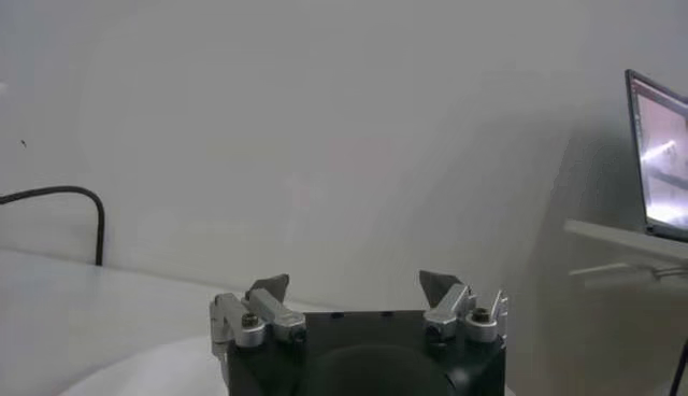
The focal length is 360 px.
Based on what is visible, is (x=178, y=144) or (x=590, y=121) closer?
(x=178, y=144)

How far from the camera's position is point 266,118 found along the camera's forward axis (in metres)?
0.47

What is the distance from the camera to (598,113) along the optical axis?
0.58 m

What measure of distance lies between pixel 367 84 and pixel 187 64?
0.767ft

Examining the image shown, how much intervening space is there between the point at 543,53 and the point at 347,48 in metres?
0.31

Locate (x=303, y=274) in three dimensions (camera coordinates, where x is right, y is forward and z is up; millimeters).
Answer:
(-62, 511, -101)

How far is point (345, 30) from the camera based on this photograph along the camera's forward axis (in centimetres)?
47.5

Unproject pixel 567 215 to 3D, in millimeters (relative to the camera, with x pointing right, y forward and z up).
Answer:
(372, 593, -19)

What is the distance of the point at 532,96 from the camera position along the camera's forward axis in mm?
551

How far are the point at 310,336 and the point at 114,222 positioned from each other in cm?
41.3

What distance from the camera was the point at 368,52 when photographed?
48.6 cm

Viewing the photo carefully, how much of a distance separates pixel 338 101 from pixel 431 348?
400 mm

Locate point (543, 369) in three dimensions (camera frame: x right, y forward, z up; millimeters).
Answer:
(351, 625, -294)

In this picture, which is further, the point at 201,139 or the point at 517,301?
the point at 517,301

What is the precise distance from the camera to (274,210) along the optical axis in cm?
48.9

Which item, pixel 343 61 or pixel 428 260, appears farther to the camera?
pixel 428 260

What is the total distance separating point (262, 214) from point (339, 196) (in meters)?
0.11

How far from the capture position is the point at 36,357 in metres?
0.27

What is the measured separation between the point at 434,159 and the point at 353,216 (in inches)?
5.88

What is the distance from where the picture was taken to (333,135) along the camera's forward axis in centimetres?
49.2

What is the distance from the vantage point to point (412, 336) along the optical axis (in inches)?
5.92
